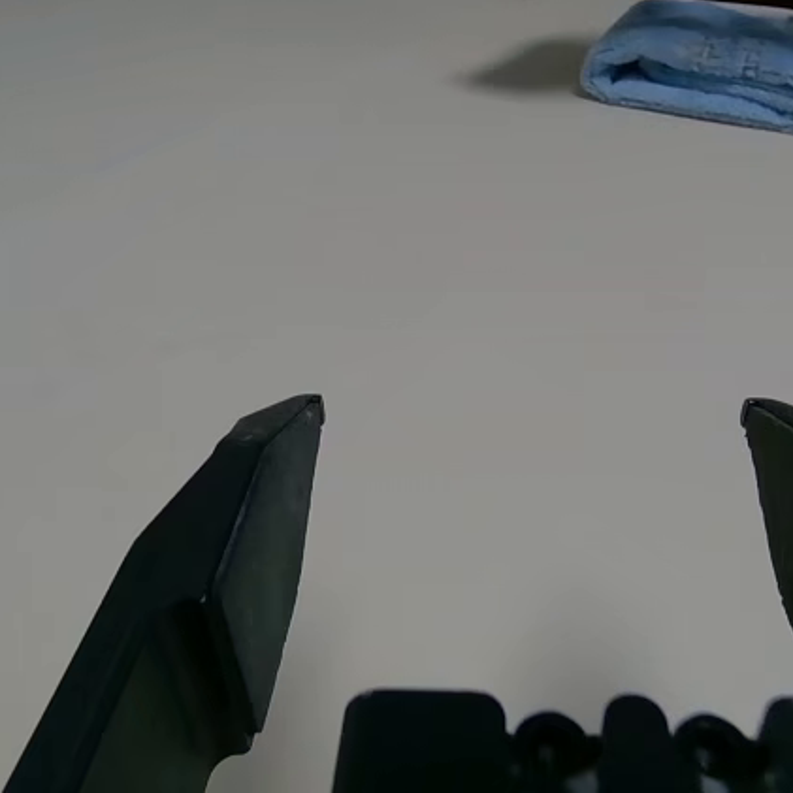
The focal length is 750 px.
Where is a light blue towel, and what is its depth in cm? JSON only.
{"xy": [679, 57], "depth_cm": 51.8}
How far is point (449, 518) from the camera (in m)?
0.25
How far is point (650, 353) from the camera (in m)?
0.32
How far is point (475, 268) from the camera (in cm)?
37.4
